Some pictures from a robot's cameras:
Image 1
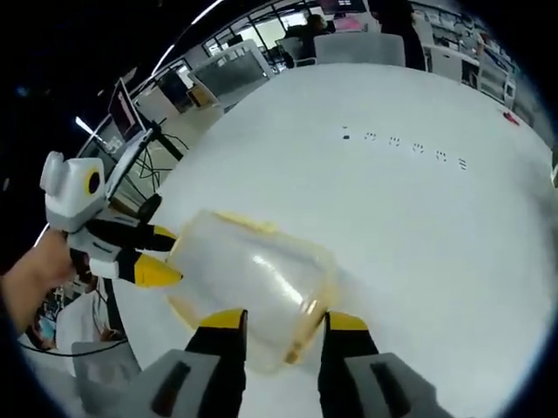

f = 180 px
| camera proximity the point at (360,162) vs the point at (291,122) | the point at (360,162) |
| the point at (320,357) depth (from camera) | 14.5 centimetres |
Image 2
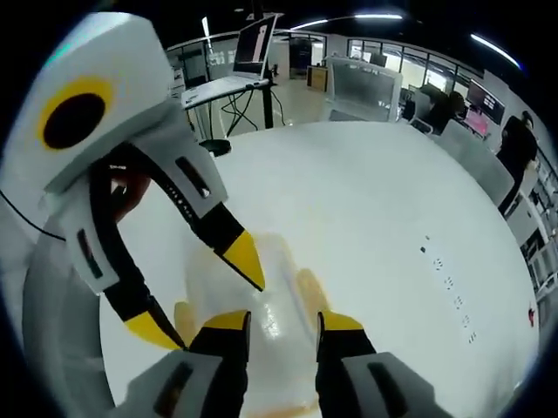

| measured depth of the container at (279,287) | 22.6 centimetres |
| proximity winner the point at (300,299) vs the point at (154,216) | the point at (300,299) |
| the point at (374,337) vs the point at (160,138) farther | the point at (374,337) |
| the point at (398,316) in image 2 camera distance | 18.4 centimetres |
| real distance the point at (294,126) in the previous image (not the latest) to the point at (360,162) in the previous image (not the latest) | 18.5 centimetres |
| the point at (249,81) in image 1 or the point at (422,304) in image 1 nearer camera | the point at (422,304) in image 1 |
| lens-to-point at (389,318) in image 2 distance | 18.6 centimetres |
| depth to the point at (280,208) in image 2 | 30.8 centimetres |
